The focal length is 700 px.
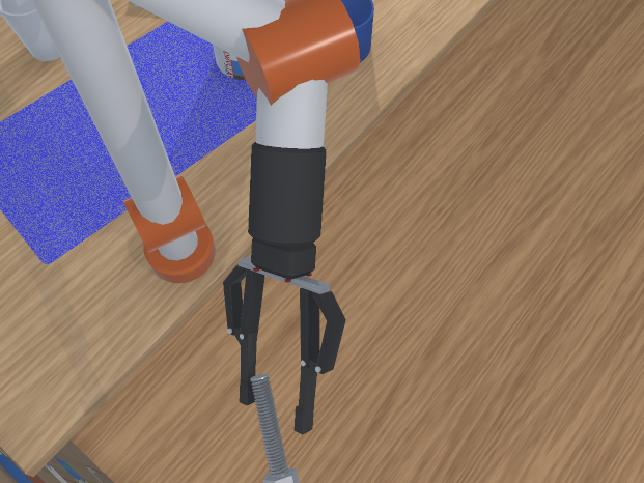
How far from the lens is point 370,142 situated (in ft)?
6.359

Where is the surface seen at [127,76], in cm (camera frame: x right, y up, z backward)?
(-16.0, 13.6, -57.7)

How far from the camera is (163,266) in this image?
0.877 m

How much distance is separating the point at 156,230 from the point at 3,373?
26.6 cm

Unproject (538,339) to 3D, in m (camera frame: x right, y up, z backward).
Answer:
(0.531, -0.240, -1.691)

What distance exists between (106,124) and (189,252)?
0.940 ft

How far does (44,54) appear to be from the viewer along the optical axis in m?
1.044

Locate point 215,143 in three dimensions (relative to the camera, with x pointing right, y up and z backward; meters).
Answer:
(-0.152, 0.140, -0.996)

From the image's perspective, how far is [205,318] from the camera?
1719 millimetres

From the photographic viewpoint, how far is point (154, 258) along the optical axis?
88.2cm

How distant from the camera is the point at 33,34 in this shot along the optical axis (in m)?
0.999

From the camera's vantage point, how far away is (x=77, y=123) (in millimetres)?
1011

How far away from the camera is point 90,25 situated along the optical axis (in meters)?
0.509

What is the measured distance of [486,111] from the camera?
1984 mm
